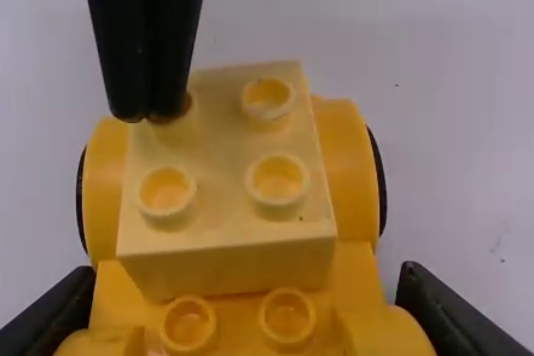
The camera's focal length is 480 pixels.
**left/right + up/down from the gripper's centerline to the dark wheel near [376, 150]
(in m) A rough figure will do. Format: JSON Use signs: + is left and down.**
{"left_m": -0.03, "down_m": -0.02}

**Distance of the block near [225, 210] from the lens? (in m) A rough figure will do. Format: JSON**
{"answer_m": 0.07}

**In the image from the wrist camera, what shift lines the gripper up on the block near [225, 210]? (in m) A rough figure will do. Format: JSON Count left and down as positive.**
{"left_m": 0.00, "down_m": -0.03}

